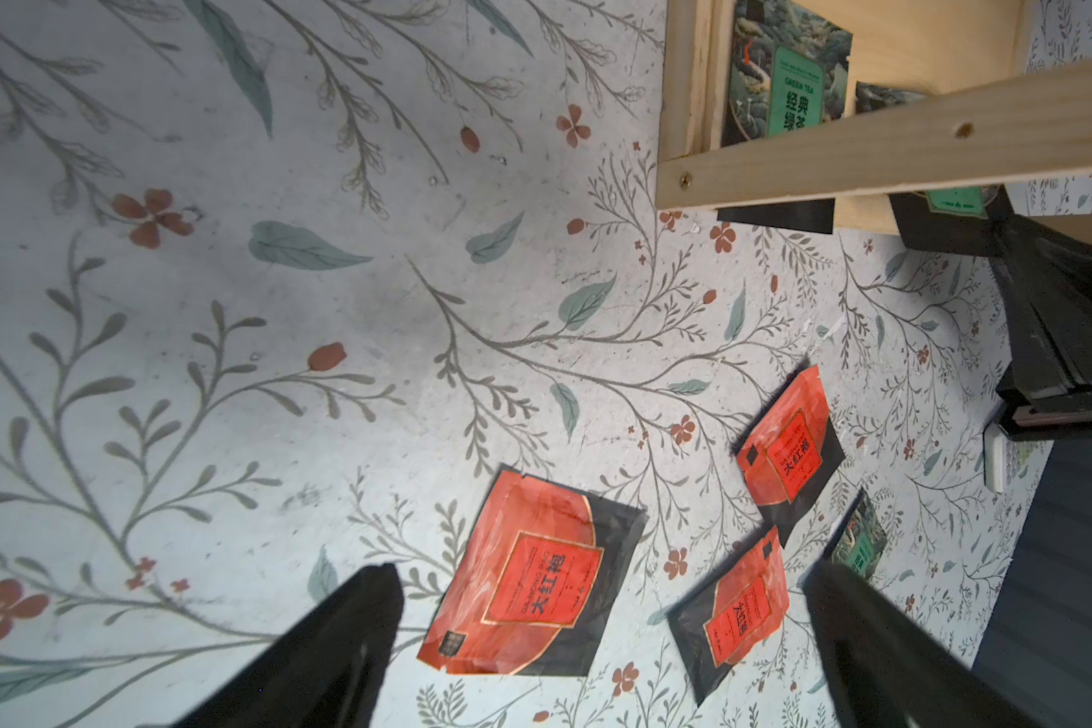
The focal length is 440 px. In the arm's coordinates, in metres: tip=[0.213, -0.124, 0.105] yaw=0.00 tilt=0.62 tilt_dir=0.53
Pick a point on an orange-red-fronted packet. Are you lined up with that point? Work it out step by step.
Orange-red-fronted packet: at (550, 551)
Spot straight below the gripper: (476, 438)
Error right in the image ≈ 0.029 m
Error up in the image ≈ -0.056 m
Image right, in the arm's axes = (cos(yaw), sin(yaw)) = (cos(0.00), sin(0.00)) = (1.000, 0.000)
Image up, in the arm's axes = (-sin(yaw), cos(yaw)) = (0.000, 1.000)
Move = error right × image right + error up × image up = 0.029 × (1.000, 0.000) + (-0.056) × (0.000, 1.000) = (0.029, -0.056) m
Target = tip + move = (0.213, -0.124) + (0.029, -0.056) = (0.242, -0.180) m
Length of the move = √(0.029² + (-0.056)²) = 0.063 m
Lined up (within 0.02 m)? 0.063 ≥ 0.02, so no
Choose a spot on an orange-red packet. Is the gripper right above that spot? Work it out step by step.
Orange-red packet: at (791, 454)
Spot straight below the gripper: (476, 438)
Error right in the image ≈ 0.191 m
Error up in the image ≈ -0.047 m
Image right, in the arm's axes = (cos(yaw), sin(yaw)) = (cos(0.00), sin(0.00)) = (1.000, 0.000)
Image up, in the arm's axes = (-sin(yaw), cos(yaw)) = (0.000, 1.000)
Move = error right × image right + error up × image up = 0.191 × (1.000, 0.000) + (-0.047) × (0.000, 1.000) = (0.191, -0.047) m
Target = tip + move = (0.213, -0.124) + (0.191, -0.047) = (0.404, -0.171) m
Length of the move = √(0.191² + (-0.047)²) = 0.197 m
Lined up (within 0.02 m)? 0.197 ≥ 0.02, so no
